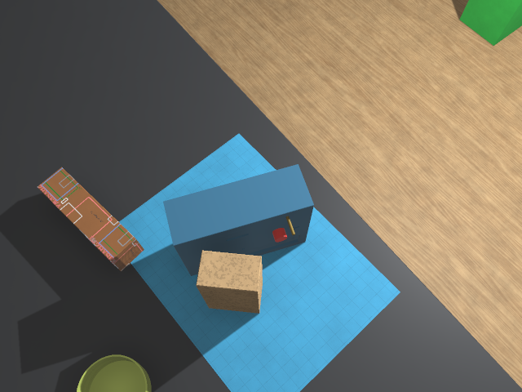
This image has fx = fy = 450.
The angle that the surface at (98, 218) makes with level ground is 0°.
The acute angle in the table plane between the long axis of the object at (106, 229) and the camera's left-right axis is 42°.
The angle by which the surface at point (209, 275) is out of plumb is 90°.
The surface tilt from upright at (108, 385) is 90°.
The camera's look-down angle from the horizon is 65°.
